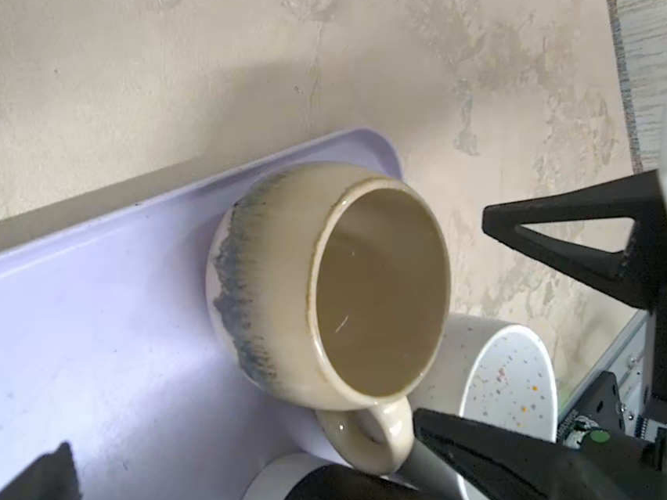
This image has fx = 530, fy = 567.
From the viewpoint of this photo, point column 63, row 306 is 0.217 meters away.
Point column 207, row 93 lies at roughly 0.258 meters from the camera.
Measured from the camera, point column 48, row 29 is 0.208 meters away.
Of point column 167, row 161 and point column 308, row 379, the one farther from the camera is point column 167, row 161.
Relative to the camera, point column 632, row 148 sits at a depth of 0.649 meters.
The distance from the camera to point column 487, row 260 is 0.427 meters.
